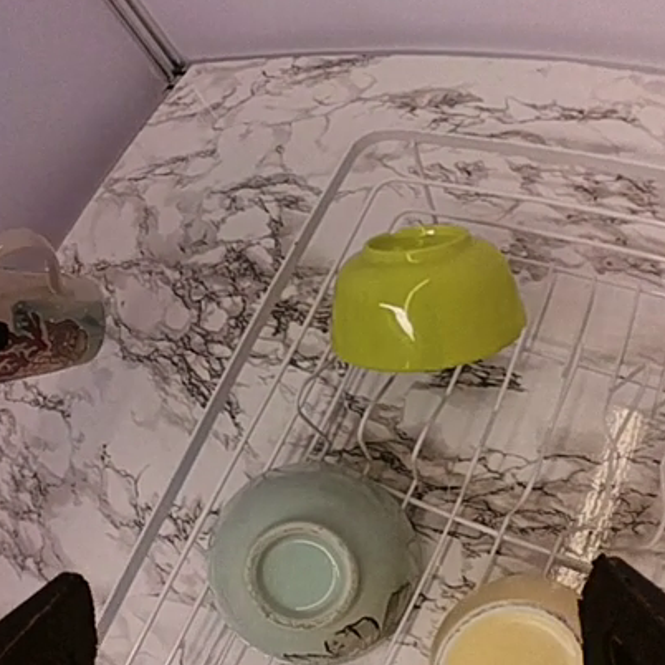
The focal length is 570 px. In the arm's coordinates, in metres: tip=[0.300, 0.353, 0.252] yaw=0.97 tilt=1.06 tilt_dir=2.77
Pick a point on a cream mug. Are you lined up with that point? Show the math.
Cream mug: pixel (53, 313)
Spot straight below the gripper: (451, 620)
Error right in the picture ~ -0.258 m
Error up in the picture ~ 0.198 m
Picture right, in the arm's axes = (cos(yaw), sin(yaw)) = (cos(0.97), sin(0.97)) = (0.565, 0.825)
Picture up, in the arm's axes = (-sin(yaw), cos(yaw)) = (-0.825, 0.565)
Move = error right * picture right + error up * picture up = -0.258 * (0.565, 0.825) + 0.198 * (-0.825, 0.565) = (-0.309, -0.101) m
Goal = tip + move = (0.300, 0.353) + (-0.309, -0.101) = (-0.009, 0.252) m
Distance to move = sqrt((-0.309)**2 + (-0.101)**2) = 0.325 m
Lined up (within 0.02 m)? 0.325 >= 0.02, so no
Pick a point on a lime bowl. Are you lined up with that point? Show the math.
Lime bowl: pixel (429, 301)
Spot straight below the gripper: (451, 620)
Error right in the picture ~ 0.000 m
Error up in the picture ~ 0.145 m
Picture right, in the arm's axes = (cos(yaw), sin(yaw)) = (cos(0.97), sin(0.97)) = (0.565, 0.825)
Picture up, in the arm's axes = (-sin(yaw), cos(yaw)) = (-0.825, 0.565)
Move = error right * picture right + error up * picture up = 0.000 * (0.565, 0.825) + 0.145 * (-0.825, 0.565) = (-0.120, 0.082) m
Goal = tip + move = (0.300, 0.353) + (-0.120, 0.082) = (0.180, 0.435) m
Distance to move = sqrt((-0.120)**2 + 0.082**2) = 0.145 m
Lined up (within 0.02 m)? 0.145 >= 0.02, so no
